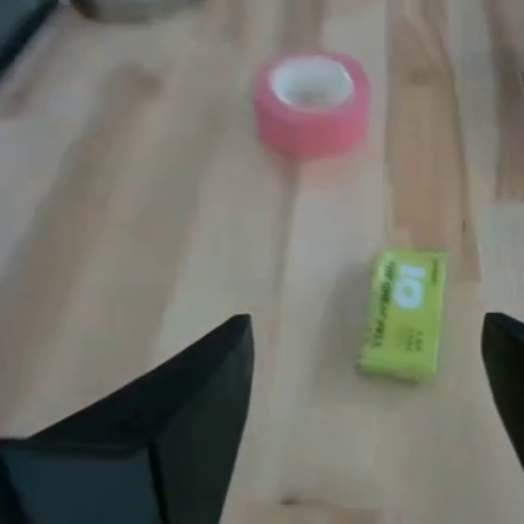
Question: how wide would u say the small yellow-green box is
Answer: 1.1 inches.

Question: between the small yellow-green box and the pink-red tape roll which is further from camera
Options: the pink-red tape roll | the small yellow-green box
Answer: the pink-red tape roll

